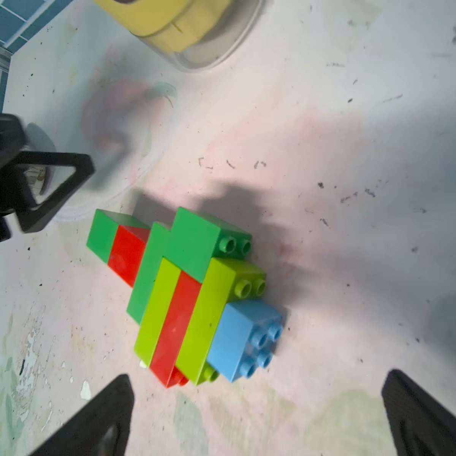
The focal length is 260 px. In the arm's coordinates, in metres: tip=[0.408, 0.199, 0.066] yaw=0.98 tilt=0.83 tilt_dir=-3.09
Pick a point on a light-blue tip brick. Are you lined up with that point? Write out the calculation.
Light-blue tip brick: at (246, 339)
Where the gripper would land if lowered vertically: (308, 350)
Offset right in the image ≈ -0.018 m
Offset up in the image ≈ 0.009 m
Image right, in the arm's axes = (cos(yaw), sin(yaw)) = (cos(0.98), sin(0.98)) = (0.557, 0.830)
Image up, in the arm's axes = (-sin(yaw), cos(yaw)) = (-0.830, 0.557)
Move = offset right × image right + offset up × image up = -0.018 × (0.557, 0.830) + 0.009 × (-0.830, 0.557) = (-0.017, -0.010) m
Target = tip + move = (0.408, 0.199) + (-0.017, -0.010) = (0.391, 0.189) m
Distance to move = √((-0.017)² + (-0.010)²) = 0.01972 m
Lined up (within 0.02 m)? 0.01972 < 0.02, so yes
